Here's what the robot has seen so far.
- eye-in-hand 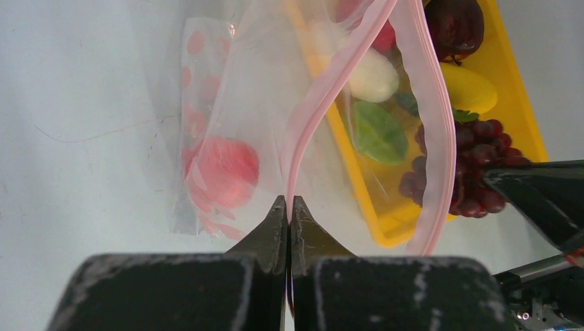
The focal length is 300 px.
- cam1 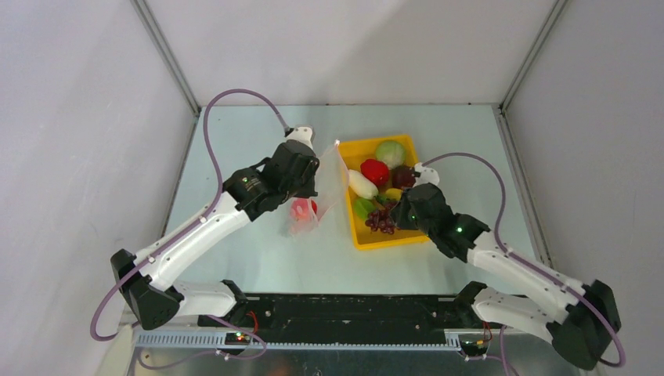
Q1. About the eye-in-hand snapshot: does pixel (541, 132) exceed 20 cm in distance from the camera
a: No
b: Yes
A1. b

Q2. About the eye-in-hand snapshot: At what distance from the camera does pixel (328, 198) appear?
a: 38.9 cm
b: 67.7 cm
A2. a

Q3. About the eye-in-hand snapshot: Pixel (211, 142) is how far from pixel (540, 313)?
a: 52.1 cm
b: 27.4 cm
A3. a

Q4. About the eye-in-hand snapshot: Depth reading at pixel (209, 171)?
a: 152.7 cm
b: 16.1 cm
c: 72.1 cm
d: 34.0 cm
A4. d

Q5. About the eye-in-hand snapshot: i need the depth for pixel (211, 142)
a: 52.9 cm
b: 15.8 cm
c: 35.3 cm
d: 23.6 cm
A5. c

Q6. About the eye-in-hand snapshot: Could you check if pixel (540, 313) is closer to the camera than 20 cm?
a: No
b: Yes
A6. a

